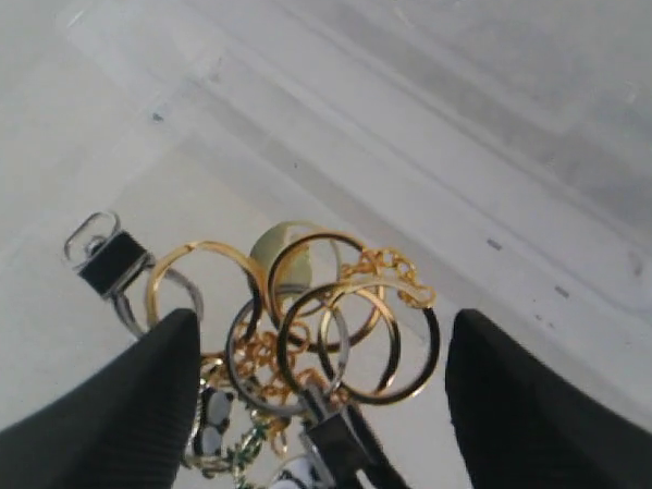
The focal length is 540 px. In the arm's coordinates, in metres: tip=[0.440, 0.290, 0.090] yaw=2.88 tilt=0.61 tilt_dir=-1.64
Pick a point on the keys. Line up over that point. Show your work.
Keys: at (316, 331)
Spot straight below the gripper: (346, 345)
Offset right in the image ≈ -0.010 m
Offset up in the image ≈ 0.003 m
Image right, in the arm's axes = (cos(yaw), sin(yaw)) = (cos(2.88), sin(2.88)) = (-0.966, 0.259)
Image up, in the arm's axes = (-sin(yaw), cos(yaw)) = (-0.259, -0.966)
Move = offset right · image right + offset up · image up = -0.010 · (-0.966, 0.259) + 0.003 · (-0.259, -0.966) = (0.009, -0.005) m
Target = tip + move = (0.440, 0.290) + (0.009, -0.005) = (0.449, 0.285) m
Length of the move = √(0.009² + (-0.005)²) = 0.010 m
Already lined up (within 0.02 m)? 0.010 < 0.02, so yes
